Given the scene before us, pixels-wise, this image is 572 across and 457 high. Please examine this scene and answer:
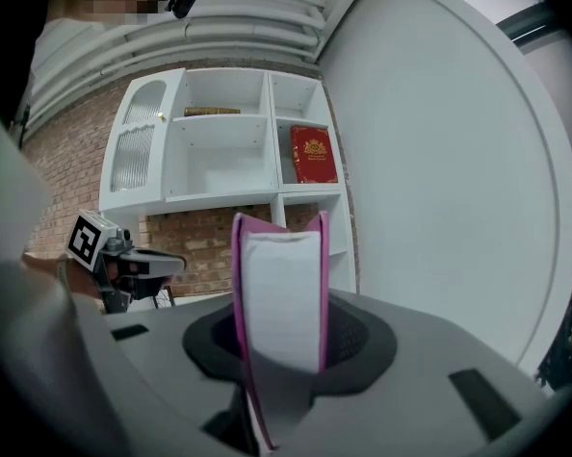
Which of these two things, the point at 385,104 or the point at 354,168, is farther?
the point at 354,168

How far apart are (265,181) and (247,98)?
0.519 m

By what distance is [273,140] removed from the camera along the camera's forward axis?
50.8 cm

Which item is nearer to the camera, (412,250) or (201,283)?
(412,250)

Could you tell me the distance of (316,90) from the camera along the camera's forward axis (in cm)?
59.6

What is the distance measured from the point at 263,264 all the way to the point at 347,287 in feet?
2.252

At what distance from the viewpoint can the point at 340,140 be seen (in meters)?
0.947

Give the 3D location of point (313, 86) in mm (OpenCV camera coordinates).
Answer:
(142, -782, 584)

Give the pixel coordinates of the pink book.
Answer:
(278, 294)

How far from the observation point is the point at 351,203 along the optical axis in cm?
96.9

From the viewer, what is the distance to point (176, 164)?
0.495m

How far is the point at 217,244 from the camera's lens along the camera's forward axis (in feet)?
2.419

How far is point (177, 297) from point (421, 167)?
1.318m

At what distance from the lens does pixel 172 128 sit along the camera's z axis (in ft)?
1.360

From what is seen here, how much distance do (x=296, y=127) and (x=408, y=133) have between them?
1.788 ft

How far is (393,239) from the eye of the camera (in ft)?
2.270

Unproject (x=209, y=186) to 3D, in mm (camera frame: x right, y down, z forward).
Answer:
(-382, -206, 663)

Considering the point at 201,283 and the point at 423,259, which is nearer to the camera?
the point at 423,259
